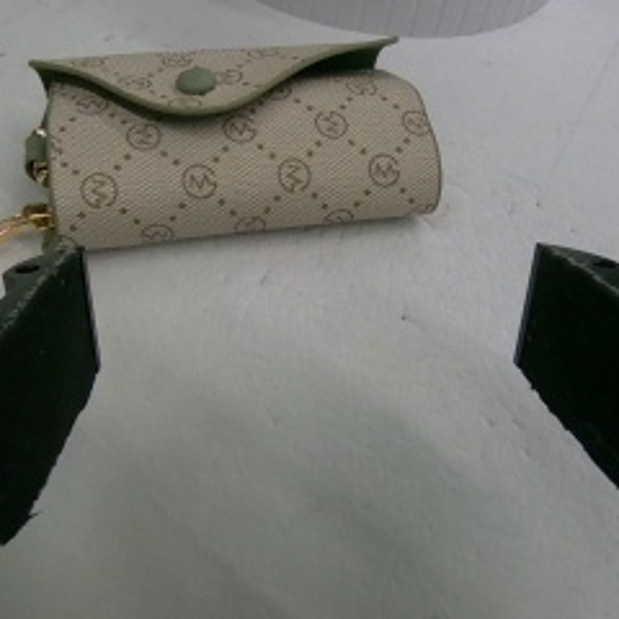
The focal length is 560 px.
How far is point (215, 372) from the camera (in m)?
0.13
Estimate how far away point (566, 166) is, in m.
0.18
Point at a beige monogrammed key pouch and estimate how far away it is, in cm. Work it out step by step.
Position in the image: (192, 145)
Edge pixels: (28, 159), (426, 123)
Size in the image = sqrt((426 - 28)^2 + (159 - 123)^2) = 400 px
Real size ≈ 10.5 cm
Distance from the camera = focal length * real size / size in the image = 560 * 10.5 / 400 = 14.7 cm
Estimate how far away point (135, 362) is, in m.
0.13
